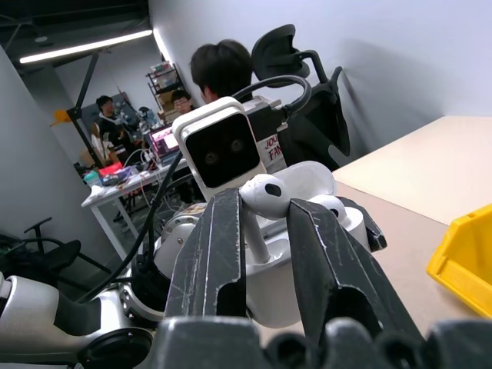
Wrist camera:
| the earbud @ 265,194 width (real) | 17 millimeters |
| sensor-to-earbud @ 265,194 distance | 96 millimeters |
